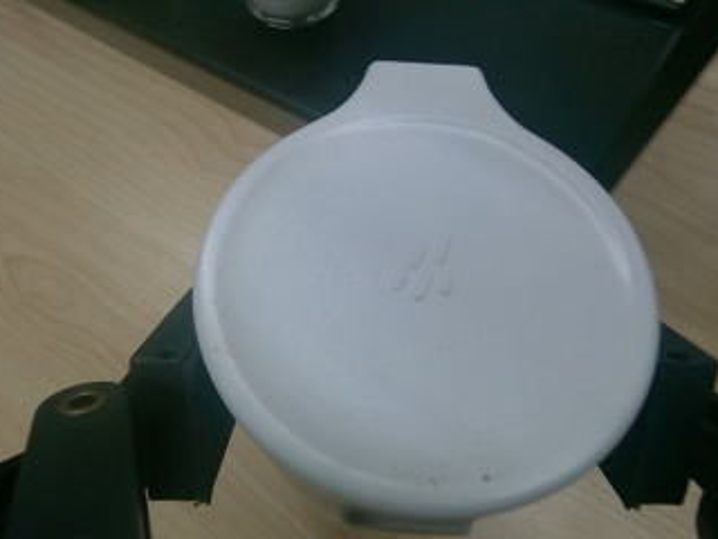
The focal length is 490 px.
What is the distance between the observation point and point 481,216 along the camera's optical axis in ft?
0.24

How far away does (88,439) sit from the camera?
59 mm

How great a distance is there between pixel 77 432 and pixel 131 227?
218 millimetres

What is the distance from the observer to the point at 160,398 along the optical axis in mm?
70

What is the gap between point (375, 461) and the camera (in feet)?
0.19

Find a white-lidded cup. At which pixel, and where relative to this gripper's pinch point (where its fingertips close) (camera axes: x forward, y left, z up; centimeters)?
(425, 304), offset (-4.5, -0.2, 0.2)

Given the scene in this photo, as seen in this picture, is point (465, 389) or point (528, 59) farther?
point (528, 59)

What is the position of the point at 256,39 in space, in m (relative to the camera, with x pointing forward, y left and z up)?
(0.292, 0.062, 0.139)

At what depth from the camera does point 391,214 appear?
0.07 metres

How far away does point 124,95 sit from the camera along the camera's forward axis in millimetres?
307

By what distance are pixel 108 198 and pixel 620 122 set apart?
0.28m

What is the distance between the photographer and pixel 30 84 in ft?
1.02

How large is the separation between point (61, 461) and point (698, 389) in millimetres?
85

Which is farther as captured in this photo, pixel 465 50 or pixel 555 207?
pixel 465 50

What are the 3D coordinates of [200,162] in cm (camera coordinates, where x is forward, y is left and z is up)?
(27.8, 9.1, 6.1)

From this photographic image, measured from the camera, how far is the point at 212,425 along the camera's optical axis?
3.03 inches

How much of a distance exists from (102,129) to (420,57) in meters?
0.20

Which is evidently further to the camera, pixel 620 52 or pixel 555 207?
pixel 620 52
